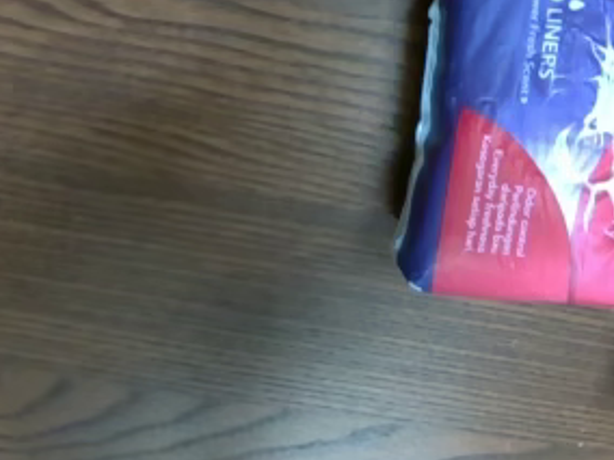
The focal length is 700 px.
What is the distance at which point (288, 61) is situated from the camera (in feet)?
0.882

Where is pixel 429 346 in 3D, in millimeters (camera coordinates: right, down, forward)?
(52, 50, 294)

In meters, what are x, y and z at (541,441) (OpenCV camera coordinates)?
(0.105, 0.094, 0.303)

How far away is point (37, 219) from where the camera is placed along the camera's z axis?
0.287 meters

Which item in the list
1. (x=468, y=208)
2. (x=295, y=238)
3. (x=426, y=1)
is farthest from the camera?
(x=295, y=238)

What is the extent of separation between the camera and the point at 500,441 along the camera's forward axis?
30.4 cm

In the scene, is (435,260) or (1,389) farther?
(1,389)

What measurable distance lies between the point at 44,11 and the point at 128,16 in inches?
1.21

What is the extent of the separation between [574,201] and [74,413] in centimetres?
22.2

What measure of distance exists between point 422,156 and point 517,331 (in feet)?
0.330

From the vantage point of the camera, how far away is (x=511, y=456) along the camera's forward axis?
0.305 meters

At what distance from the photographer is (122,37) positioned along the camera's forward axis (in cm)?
26.9

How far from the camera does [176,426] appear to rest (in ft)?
1.007

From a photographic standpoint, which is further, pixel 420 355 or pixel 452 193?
pixel 420 355

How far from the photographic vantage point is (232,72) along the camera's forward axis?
0.887 feet

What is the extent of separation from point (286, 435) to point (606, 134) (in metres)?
0.183

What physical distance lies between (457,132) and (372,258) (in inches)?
3.20

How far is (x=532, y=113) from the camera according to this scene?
0.700 feet

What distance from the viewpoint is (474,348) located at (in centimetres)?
29.4

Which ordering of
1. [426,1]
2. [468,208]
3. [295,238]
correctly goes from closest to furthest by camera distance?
1. [468,208]
2. [426,1]
3. [295,238]

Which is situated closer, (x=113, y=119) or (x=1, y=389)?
(x=113, y=119)

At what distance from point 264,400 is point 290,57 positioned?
143 mm

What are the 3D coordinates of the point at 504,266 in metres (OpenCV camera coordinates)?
(0.065, 0.012, 0.227)
